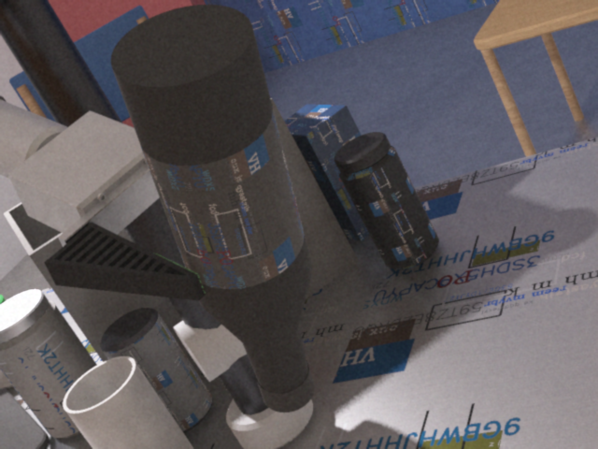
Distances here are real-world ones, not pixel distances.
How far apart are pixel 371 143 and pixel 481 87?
2.504 meters

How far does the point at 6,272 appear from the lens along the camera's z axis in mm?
4143

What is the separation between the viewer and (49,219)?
54.3 cm

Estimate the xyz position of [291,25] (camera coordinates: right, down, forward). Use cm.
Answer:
(-3.7, -92.6, 467.4)

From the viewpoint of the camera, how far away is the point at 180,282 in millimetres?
469

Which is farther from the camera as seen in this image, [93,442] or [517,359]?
[93,442]

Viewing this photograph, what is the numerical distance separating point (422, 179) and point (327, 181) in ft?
6.315

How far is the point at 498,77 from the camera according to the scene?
2.492 meters

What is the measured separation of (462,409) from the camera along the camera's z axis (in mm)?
846

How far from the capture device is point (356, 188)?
3.428ft

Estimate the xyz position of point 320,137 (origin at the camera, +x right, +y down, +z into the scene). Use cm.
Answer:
(2.4, -9.9, 114.6)

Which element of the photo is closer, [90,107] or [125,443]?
[90,107]

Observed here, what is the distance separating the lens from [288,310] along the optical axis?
48.5 cm

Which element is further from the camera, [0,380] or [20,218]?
[0,380]

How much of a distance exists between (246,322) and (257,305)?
13 millimetres

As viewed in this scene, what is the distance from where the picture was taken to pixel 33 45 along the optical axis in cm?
76.9

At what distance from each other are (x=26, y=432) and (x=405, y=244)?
490 mm
